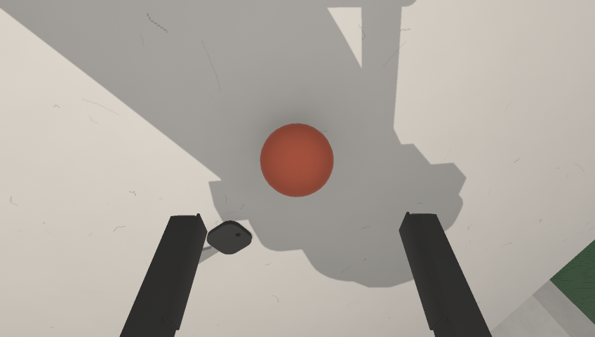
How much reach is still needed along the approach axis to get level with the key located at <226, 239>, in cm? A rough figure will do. ~4 cm
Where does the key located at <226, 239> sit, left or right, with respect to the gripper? left
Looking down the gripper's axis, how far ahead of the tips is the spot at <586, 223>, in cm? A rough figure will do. ~8 cm
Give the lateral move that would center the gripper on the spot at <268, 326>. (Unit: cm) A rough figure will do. left: 3 cm
